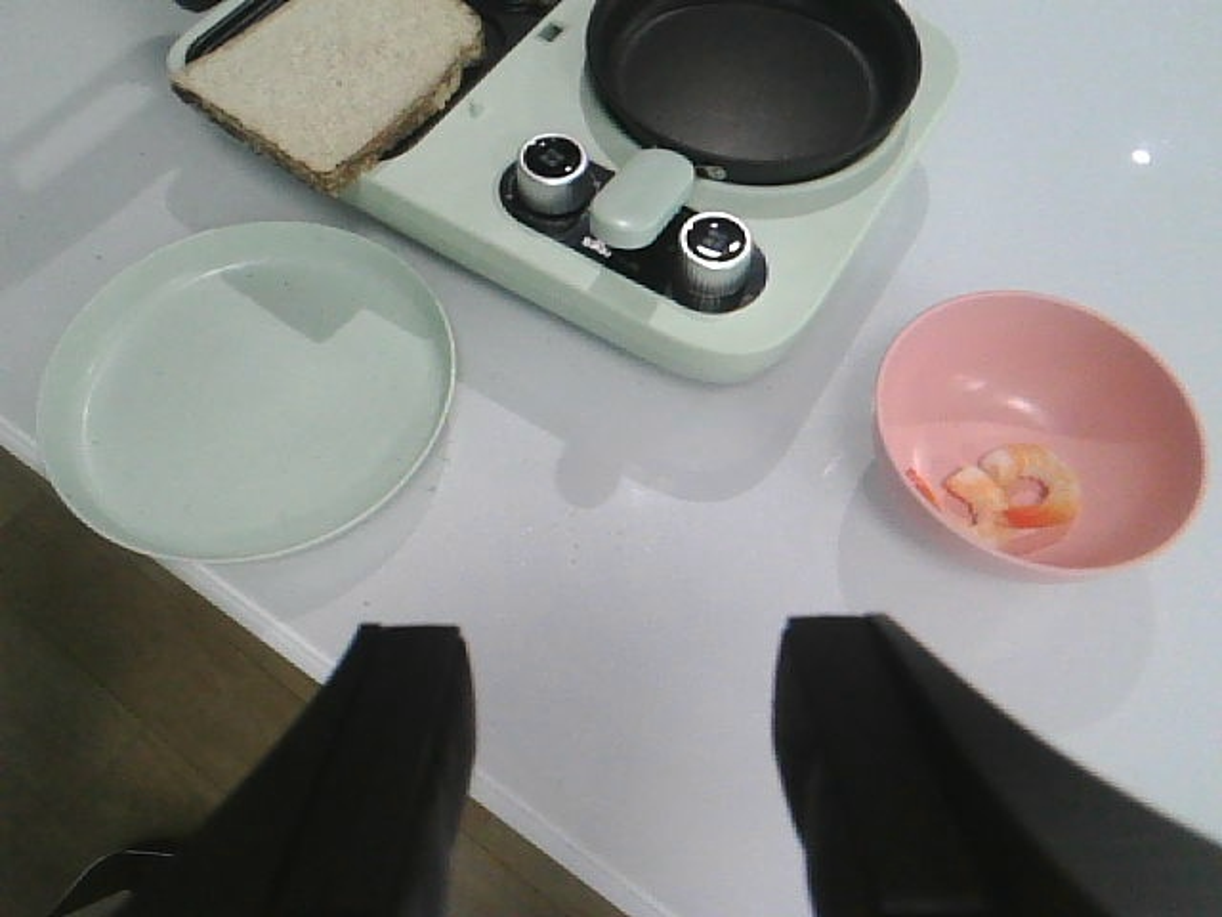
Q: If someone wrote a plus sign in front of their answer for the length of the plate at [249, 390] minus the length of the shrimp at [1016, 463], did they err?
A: No.
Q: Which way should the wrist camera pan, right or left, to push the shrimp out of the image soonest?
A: Left.
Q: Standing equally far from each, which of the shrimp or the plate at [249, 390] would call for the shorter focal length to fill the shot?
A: The plate.
